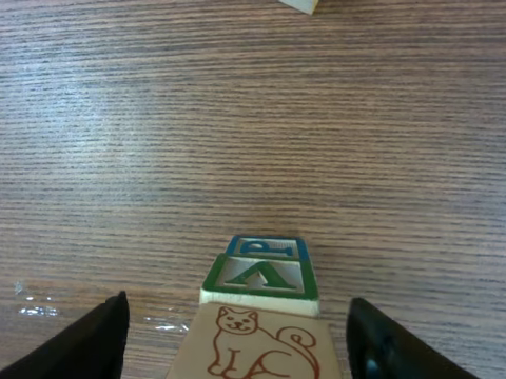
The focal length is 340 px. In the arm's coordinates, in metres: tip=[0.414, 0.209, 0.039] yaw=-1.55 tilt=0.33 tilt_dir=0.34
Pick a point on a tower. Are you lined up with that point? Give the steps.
Tower: pixel (260, 283)
Spot straight below the gripper: (236, 313)
Error right in the image ≈ 0.007 m
Error up in the image ≈ 0.008 m
Image right, in the arm's axes = (cos(yaw), sin(yaw)) = (cos(-1.55), sin(-1.55)) = (0.021, -1.000)
Image up, in the arm's axes = (-sin(yaw), cos(yaw)) = (1.000, 0.021)
Move = error right × image right + error up × image up = 0.007 × (0.021, -1.000) + 0.008 × (1.000, 0.021) = (0.008, -0.007) m
Goal = tip + move = (0.414, 0.209) + (0.008, -0.007) = (0.422, 0.202) m
Length of the move = √(0.008² + (-0.007)²) = 0.011 m
Lined up (within 0.02 m)? 0.011 < 0.02, so yes
